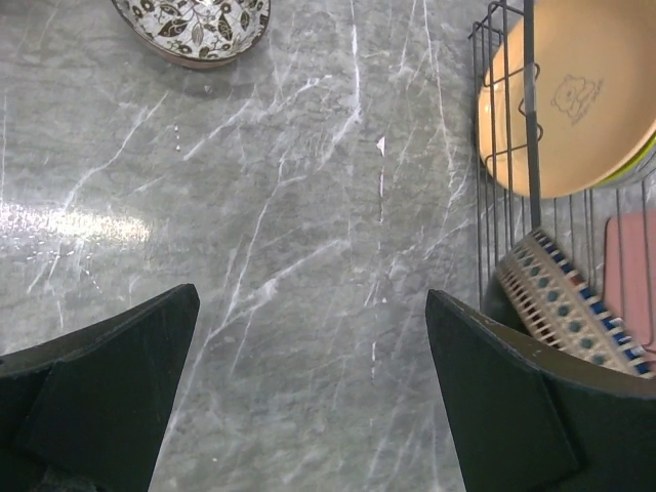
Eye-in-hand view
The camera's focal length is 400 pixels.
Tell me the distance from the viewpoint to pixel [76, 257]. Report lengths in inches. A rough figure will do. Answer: Relative to the camera, pixel [76, 257] sits at a depth of 12 in.
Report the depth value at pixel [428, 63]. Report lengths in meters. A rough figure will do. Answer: Seen from the camera, pixel [428, 63] lies at a depth of 0.45 m.
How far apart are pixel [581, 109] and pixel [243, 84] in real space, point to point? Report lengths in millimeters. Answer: The straight-line distance between pixel [581, 109] and pixel [243, 84] is 306 mm.
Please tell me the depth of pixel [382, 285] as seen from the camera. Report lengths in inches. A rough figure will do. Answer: The estimated depth of pixel [382, 285] from the camera is 16 in.
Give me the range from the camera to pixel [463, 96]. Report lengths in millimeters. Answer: In this image, the depth of pixel [463, 96] is roughly 470 mm.
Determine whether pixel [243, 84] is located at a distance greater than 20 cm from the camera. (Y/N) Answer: Y.
